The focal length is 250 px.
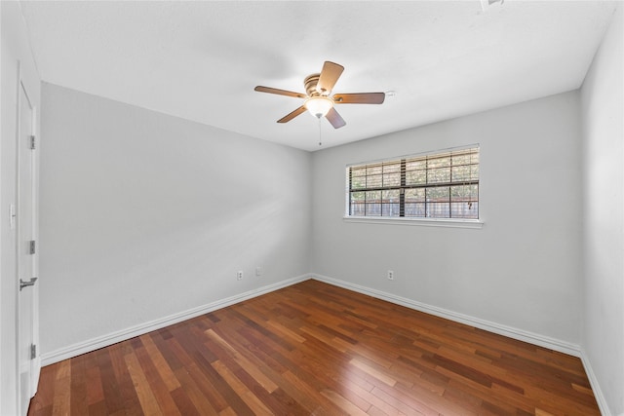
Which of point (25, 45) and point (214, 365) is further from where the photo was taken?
point (214, 365)

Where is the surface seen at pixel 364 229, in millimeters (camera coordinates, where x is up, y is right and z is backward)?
(-326, 793, -3760)

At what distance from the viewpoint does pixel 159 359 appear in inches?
85.4

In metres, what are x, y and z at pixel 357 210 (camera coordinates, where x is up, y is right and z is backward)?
(-0.05, 0.74, -4.05)

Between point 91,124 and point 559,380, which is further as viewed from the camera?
point 91,124

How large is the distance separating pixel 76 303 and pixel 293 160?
3.16 meters

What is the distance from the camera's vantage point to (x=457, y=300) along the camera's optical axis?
2.85 metres

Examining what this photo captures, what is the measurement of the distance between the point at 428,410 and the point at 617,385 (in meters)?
1.03

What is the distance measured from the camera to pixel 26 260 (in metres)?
1.63

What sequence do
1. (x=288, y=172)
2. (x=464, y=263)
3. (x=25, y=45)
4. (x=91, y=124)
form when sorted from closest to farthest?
1. (x=25, y=45)
2. (x=91, y=124)
3. (x=464, y=263)
4. (x=288, y=172)

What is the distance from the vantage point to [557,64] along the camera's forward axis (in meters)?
1.81

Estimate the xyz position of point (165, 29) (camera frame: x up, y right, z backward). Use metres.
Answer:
(1.05, -0.86, -1.46)

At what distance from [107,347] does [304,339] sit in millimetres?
1865

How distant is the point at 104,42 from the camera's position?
5.13 ft

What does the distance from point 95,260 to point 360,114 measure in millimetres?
3021

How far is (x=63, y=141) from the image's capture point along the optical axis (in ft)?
7.08

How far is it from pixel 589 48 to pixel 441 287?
2436mm

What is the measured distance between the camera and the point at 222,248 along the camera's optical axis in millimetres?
3256

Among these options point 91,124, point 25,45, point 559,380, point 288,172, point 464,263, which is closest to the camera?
point 25,45

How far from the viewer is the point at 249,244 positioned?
3559mm

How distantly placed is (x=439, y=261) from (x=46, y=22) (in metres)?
3.83

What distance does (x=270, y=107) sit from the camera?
2564 millimetres

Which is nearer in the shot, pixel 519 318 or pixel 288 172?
pixel 519 318
